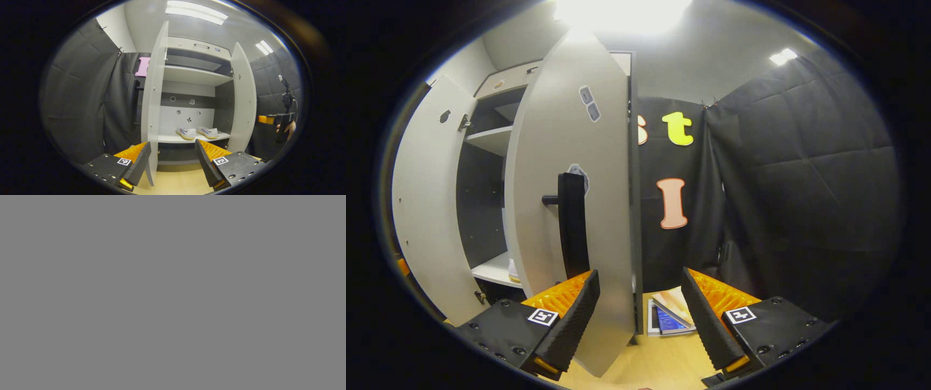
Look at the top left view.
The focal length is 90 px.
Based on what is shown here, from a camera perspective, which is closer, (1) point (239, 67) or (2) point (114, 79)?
(1) point (239, 67)

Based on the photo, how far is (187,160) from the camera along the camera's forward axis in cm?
52.2

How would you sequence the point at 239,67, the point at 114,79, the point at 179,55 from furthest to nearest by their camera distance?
1. the point at 114,79
2. the point at 179,55
3. the point at 239,67

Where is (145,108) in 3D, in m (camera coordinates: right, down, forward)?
(-0.056, 0.022, 0.171)

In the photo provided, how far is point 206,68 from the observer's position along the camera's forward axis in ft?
2.480

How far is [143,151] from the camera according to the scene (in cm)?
10.5

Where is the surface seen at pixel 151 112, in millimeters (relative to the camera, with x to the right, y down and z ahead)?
(-51, 36, 196)

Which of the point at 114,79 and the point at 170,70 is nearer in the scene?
the point at 170,70

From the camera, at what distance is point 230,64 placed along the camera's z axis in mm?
510

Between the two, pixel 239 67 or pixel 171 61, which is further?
pixel 171 61

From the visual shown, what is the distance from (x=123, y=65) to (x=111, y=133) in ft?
3.289

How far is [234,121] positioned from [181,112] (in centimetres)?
45.1

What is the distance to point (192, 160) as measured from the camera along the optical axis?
20.41 inches

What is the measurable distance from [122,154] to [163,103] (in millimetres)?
670

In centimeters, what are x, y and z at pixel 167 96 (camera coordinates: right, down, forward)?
(-4.6, -2.8, 75.3)

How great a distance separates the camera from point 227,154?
7.7 centimetres

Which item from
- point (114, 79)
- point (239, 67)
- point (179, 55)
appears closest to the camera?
point (239, 67)

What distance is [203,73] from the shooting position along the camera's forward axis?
0.525 m

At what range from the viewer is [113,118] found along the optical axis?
2.642 feet

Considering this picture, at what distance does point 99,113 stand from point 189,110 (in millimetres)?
962

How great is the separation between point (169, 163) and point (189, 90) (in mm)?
723

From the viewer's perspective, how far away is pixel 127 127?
85.1cm

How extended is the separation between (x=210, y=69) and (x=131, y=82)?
921 millimetres
